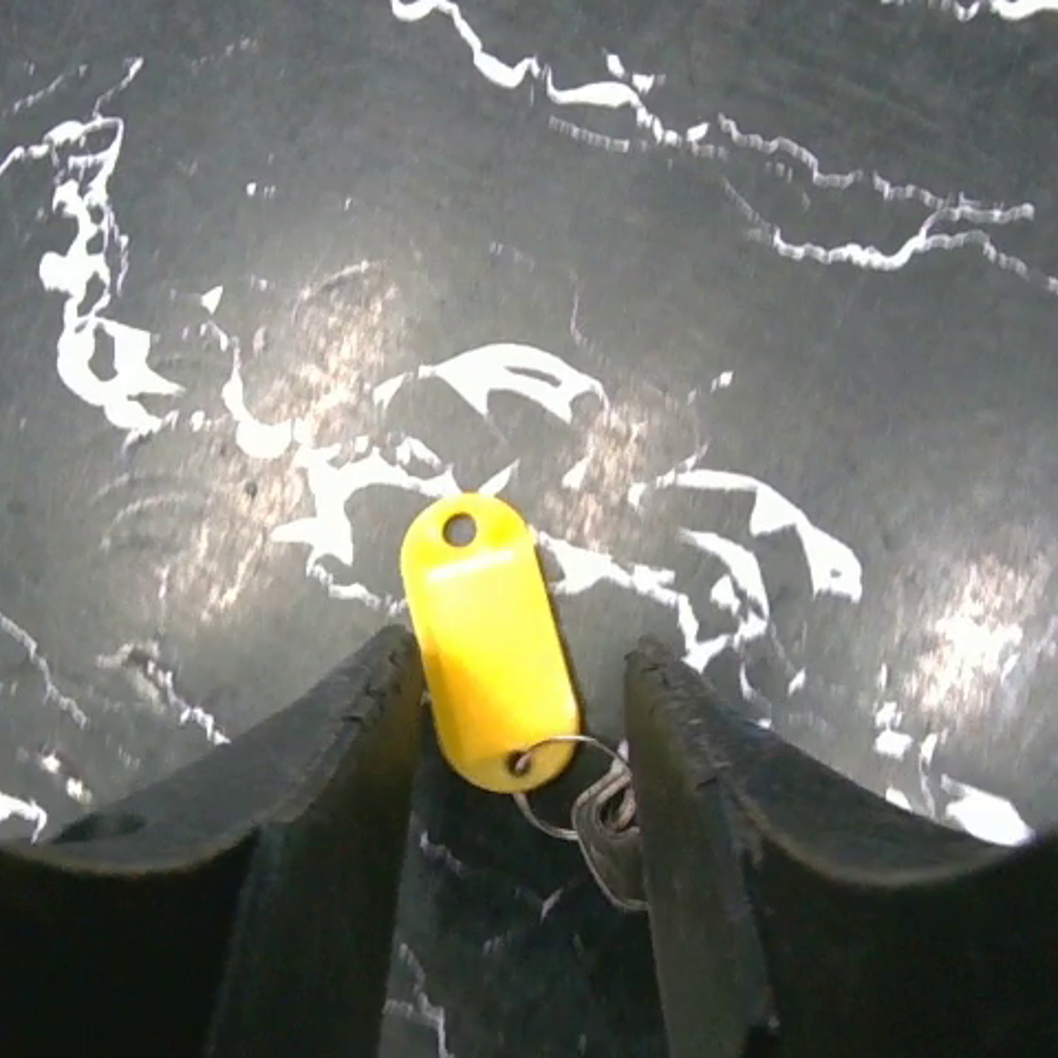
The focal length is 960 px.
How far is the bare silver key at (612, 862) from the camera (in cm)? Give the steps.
True size ≈ 2.0 cm
Edge pixels: (597, 782), (621, 908)
Size in pixels = sqrt((621 - 597)^2 + (908 - 782)^2) = 128 px
Distance = focal length * true size / size in pixels = 960 * 2.0 / 128 = 15.0 cm
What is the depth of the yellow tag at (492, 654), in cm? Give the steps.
True size ≈ 4.8 cm
Edge pixels: (457, 496), (523, 791)
Size in pixels = sqrt((523 - 457)^2 + (791 - 496)^2) = 302 px
Distance = focal length * true size / size in pixels = 960 * 4.8 / 302 = 15.3 cm
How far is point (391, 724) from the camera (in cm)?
11.6
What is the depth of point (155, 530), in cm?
16.8
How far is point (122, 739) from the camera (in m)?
0.163
